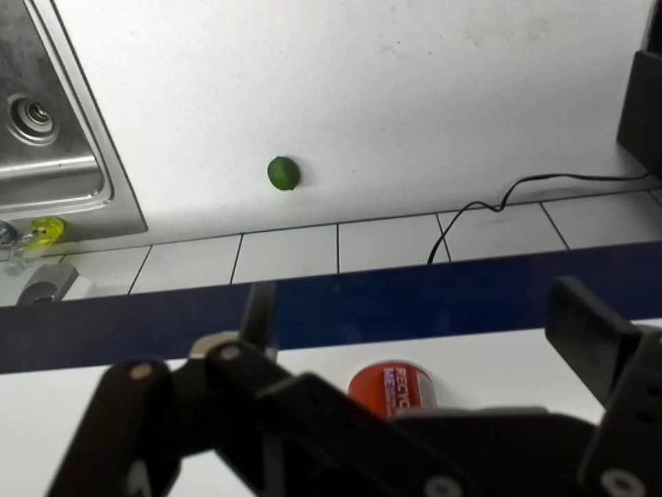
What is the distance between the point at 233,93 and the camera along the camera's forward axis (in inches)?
34.77

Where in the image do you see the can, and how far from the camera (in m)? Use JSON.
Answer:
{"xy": [388, 388], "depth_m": 0.309}

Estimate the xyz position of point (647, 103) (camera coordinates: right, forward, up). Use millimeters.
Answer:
(513, 828, 236)

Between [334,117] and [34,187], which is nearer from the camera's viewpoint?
[334,117]

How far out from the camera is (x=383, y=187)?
39.38 inches

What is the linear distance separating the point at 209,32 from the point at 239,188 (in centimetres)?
29.7

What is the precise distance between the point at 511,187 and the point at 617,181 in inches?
7.98

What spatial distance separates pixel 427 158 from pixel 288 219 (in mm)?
306

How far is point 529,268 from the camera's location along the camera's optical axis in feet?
1.178

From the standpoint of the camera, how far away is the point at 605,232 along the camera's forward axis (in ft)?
3.059

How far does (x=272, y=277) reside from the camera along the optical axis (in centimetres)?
95.3

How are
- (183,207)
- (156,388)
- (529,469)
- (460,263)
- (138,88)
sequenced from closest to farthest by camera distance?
(529,469) < (156,388) < (460,263) < (138,88) < (183,207)

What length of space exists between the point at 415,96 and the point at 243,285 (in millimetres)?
620

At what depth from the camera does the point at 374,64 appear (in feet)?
2.803

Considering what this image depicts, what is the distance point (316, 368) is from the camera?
1.081 ft

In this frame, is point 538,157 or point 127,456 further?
point 538,157

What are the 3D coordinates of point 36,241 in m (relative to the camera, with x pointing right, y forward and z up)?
(-0.595, 1.000, 0.015)

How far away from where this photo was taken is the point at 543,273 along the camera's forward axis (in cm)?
35.5
